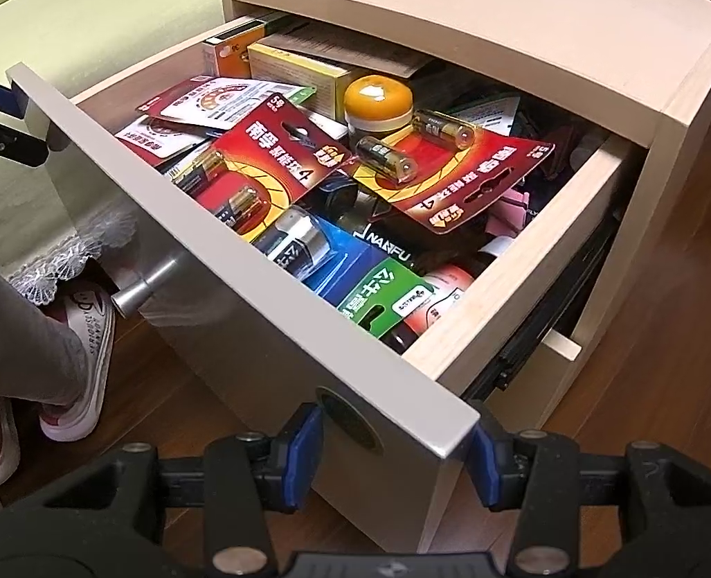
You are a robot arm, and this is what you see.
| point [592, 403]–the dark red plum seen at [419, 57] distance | No dark red plum in view |
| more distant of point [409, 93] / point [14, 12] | Point [14, 12] |
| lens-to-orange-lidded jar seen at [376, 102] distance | 31.0 cm |
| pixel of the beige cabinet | [508, 9] |
